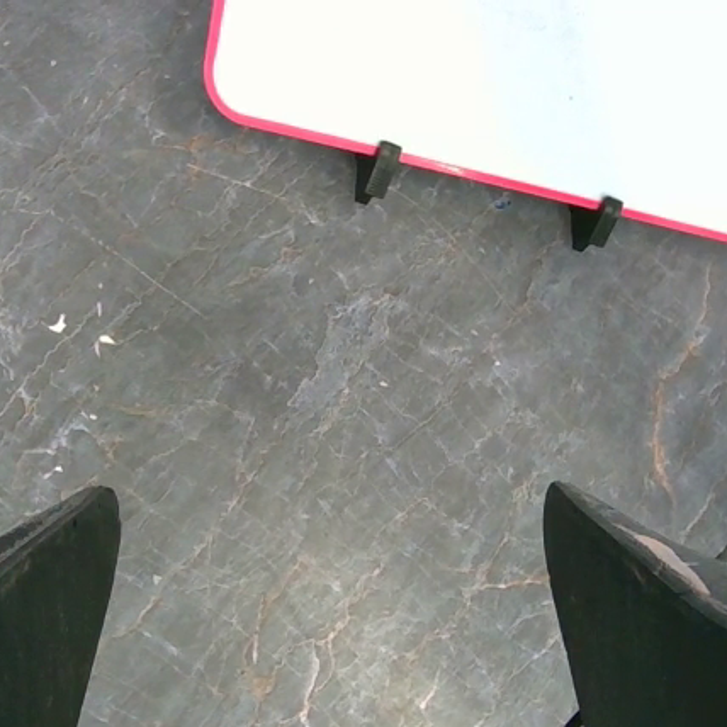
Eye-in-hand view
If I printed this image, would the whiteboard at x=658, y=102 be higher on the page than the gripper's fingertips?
yes

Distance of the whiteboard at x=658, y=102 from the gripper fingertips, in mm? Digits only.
423

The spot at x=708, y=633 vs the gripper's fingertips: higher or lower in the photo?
lower

